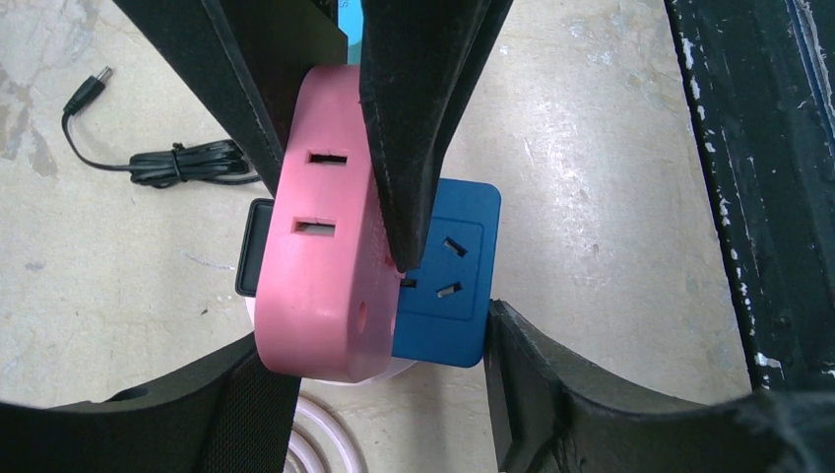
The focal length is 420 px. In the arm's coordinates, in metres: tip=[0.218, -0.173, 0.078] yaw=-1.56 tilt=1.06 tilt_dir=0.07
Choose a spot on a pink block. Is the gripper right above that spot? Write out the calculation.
Pink block: pixel (329, 281)
Spot straight below the gripper: (401, 309)
Gap right in the image: about 0.000 m
Gap up in the image: about 0.000 m
Image right, in the arm's axes = (cos(yaw), sin(yaw)) = (cos(-1.56), sin(-1.56)) = (0.011, -1.000)
Image up, in the arm's axes = (-sin(yaw), cos(yaw)) = (1.000, 0.011)
Move = gap right * image right + gap up * image up = 0.000 * (0.011, -1.000) + 0.000 * (1.000, 0.011) = (0.000, 0.000) m
Target = tip + move = (0.218, -0.173) + (0.000, 0.000) = (0.218, -0.173) m
Distance to move = sqrt(0.000^2 + 0.000^2) = 0.000 m
Lined up (within 0.02 m)? 0.000 < 0.02, so yes
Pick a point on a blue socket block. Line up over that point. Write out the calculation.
Blue socket block: pixel (444, 291)
Spot straight below the gripper: (401, 309)
Gap right in the image: about 0.016 m
Gap up in the image: about 0.004 m
Image right, in the arm's axes = (cos(yaw), sin(yaw)) = (cos(-1.56), sin(-1.56)) = (0.011, -1.000)
Image up, in the arm's axes = (-sin(yaw), cos(yaw)) = (1.000, 0.011)
Move = gap right * image right + gap up * image up = 0.016 * (0.011, -1.000) + 0.004 * (1.000, 0.011) = (0.004, -0.016) m
Target = tip + move = (0.218, -0.173) + (0.004, -0.016) = (0.222, -0.189) m
Distance to move = sqrt(0.004^2 + (-0.016)^2) = 0.016 m
Already lined up (within 0.02 m)? 0.016 < 0.02, so yes
